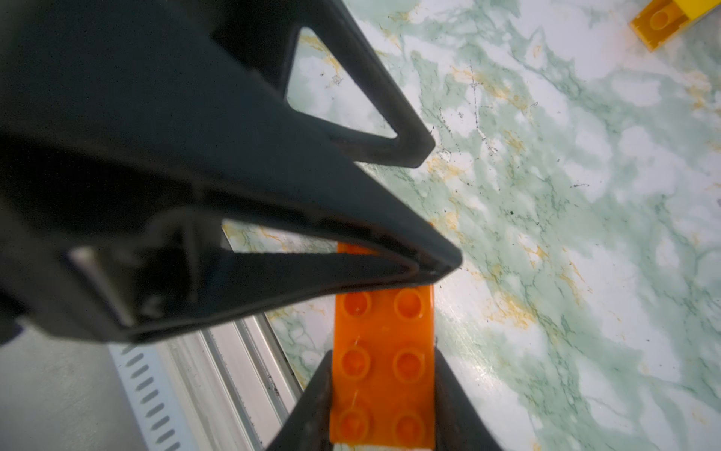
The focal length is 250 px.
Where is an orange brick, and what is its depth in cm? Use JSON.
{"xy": [384, 363], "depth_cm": 7.6}
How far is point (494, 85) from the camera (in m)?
0.240
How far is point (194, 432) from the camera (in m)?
0.220
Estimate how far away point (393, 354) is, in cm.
7.6
